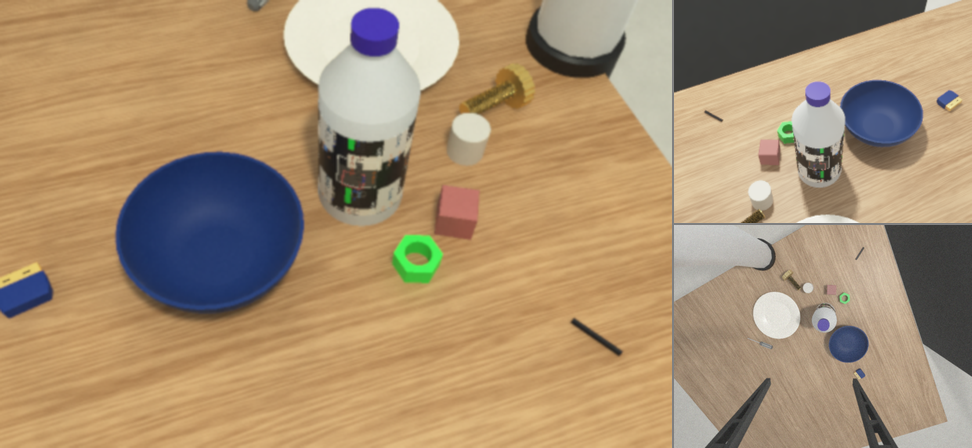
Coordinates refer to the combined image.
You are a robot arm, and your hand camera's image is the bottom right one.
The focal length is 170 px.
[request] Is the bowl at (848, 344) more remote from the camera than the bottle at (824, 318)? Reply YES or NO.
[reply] YES.
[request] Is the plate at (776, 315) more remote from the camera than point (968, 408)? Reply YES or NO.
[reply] NO.
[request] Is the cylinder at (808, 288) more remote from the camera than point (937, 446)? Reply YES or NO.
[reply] NO.
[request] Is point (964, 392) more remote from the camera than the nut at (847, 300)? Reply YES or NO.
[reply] YES.
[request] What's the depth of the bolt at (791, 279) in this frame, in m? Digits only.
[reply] 0.525
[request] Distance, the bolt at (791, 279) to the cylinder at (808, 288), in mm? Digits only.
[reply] 60
